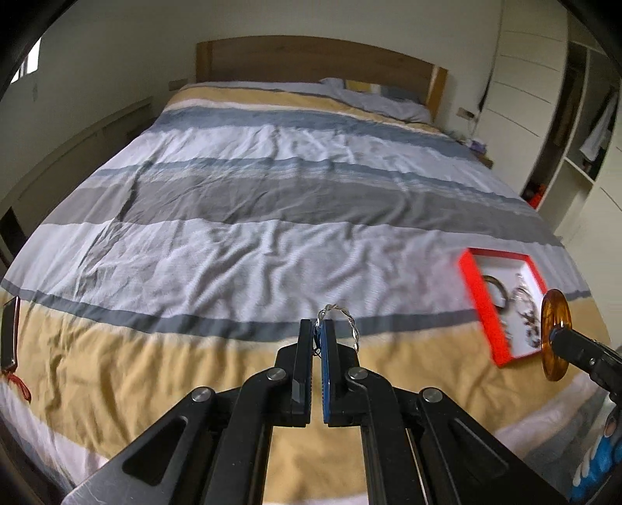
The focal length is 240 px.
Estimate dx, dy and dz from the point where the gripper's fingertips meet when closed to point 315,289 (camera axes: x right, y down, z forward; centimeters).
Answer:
(-0.1, -0.3, 17.1)

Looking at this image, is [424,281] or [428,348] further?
[424,281]

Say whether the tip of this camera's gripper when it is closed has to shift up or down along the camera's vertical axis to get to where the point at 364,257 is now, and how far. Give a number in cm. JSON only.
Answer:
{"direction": "up", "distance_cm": 4.5}

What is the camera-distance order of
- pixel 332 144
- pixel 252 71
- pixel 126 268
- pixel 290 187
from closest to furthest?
pixel 126 268 < pixel 290 187 < pixel 332 144 < pixel 252 71

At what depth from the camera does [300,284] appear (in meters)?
0.305

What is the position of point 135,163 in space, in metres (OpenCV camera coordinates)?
(-0.523, -0.291, 0.498)

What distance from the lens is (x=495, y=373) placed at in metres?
0.235

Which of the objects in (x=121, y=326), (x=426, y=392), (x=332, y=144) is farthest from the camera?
(x=332, y=144)

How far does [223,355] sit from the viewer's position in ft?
0.741

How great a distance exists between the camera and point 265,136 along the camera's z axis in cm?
66.5

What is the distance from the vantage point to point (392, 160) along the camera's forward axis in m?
0.663

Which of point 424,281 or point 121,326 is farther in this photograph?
point 424,281

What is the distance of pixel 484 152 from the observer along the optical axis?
1485 mm

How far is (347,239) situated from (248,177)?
0.859ft

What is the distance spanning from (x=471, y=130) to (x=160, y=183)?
2.328 meters

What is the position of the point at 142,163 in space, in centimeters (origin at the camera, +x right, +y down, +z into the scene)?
(-48.5, -28.1, 49.2)

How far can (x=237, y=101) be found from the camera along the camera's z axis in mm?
1002

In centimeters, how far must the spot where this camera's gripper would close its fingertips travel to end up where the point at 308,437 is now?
13.2

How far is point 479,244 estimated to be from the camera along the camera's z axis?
42.1 centimetres

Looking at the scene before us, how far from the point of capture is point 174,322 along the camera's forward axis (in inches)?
9.43

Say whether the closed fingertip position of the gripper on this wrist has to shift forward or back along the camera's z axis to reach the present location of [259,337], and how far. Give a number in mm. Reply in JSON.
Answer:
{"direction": "forward", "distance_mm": 118}

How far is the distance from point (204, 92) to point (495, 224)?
148.0 cm

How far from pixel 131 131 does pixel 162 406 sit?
6.341ft

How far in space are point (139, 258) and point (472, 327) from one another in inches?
19.79

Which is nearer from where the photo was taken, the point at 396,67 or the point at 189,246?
the point at 189,246

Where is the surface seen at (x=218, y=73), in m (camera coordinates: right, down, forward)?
(-0.690, -1.353, 1.182)

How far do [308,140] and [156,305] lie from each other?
645 millimetres
